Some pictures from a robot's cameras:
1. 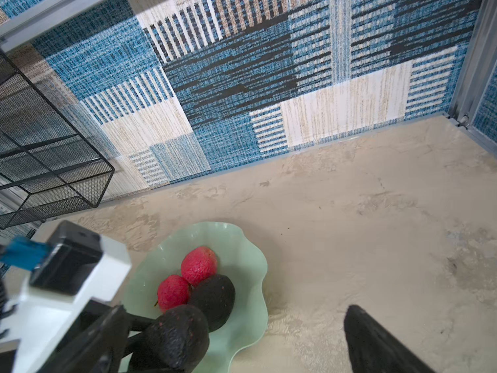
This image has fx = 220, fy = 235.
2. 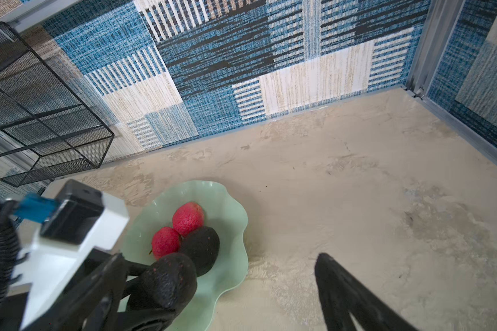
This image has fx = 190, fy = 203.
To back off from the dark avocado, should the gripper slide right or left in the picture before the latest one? Right.
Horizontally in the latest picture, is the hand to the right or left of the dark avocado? Right.
